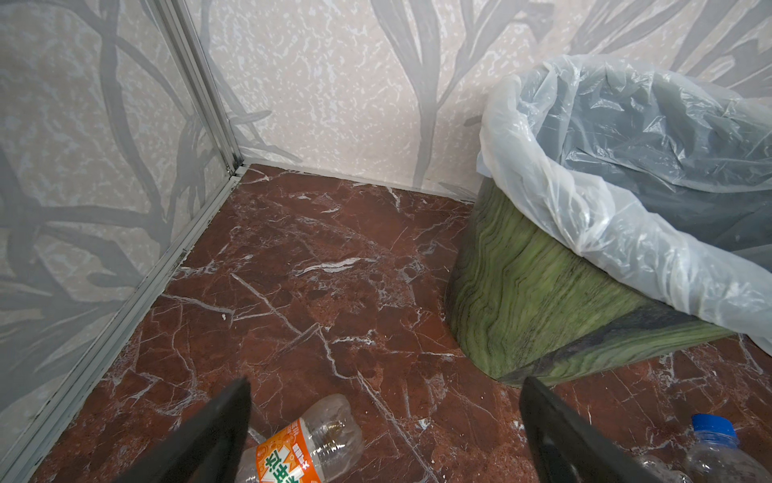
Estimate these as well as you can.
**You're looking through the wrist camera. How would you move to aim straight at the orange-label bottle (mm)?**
left: 83 mm and down: 176 mm

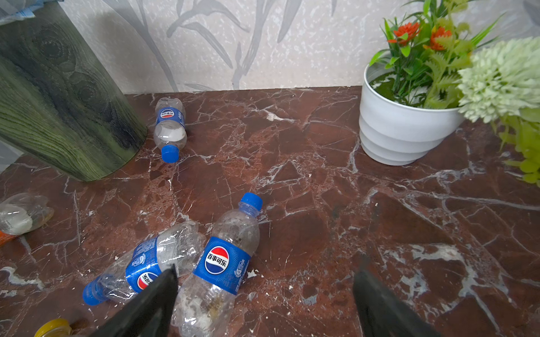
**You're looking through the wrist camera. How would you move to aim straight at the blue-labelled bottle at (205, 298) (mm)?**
left: 56 mm and down: 106 mm

